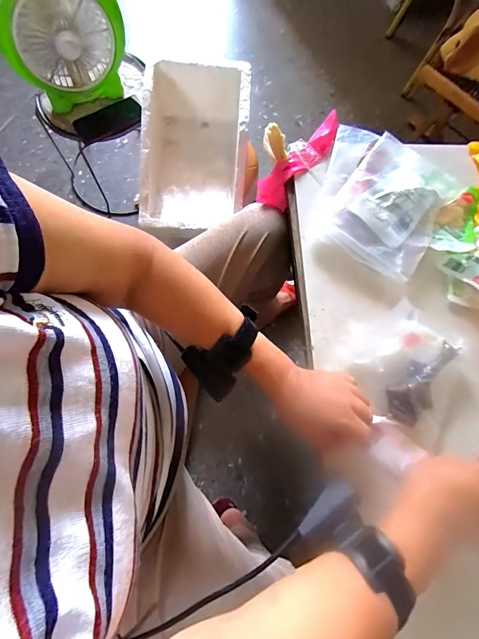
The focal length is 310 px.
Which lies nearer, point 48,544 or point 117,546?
point 48,544

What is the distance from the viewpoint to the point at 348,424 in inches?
13.26

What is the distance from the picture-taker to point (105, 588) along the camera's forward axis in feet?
0.66

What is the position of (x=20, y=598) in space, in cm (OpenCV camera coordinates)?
(-11.1, 13.8, 16.4)

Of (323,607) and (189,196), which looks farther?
(189,196)

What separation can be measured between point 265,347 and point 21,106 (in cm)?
128.2

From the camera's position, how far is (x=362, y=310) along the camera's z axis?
423 mm

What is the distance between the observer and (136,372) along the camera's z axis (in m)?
0.25

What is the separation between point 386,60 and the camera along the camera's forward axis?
132.5 centimetres

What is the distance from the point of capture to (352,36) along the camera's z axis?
127.2 centimetres

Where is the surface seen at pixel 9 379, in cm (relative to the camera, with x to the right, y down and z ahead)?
(-12.4, 3.1, 16.0)

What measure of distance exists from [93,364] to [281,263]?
35.6 cm

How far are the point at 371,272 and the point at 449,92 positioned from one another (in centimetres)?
62.9

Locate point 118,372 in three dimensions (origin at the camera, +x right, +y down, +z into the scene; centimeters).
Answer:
(-9.1, 3.8, 23.0)

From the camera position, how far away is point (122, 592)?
0.22 m

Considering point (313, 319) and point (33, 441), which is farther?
point (313, 319)

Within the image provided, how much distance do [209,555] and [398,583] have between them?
21.4 centimetres

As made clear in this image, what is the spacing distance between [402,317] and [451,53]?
809mm

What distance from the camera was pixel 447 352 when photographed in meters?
0.40

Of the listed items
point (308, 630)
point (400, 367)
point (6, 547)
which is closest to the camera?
point (6, 547)

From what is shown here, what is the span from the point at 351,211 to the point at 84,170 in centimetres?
89.4

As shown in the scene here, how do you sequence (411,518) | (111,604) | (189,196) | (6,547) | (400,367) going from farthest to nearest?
1. (189,196)
2. (400,367)
3. (411,518)
4. (111,604)
5. (6,547)

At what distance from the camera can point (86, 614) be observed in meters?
0.18
